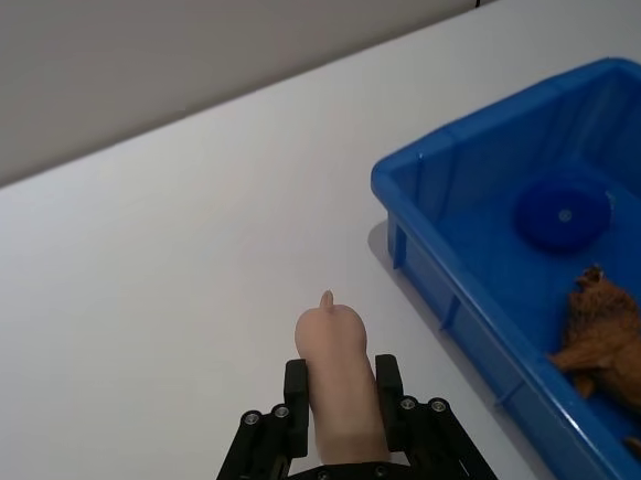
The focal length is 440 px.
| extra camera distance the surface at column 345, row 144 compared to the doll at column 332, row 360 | 149 millimeters. |
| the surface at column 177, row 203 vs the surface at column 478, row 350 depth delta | 85 millimeters. |
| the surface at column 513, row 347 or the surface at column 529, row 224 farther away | The surface at column 529, row 224. |
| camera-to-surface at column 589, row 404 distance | 207 millimeters. |
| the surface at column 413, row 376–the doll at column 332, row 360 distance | 76 millimeters. |
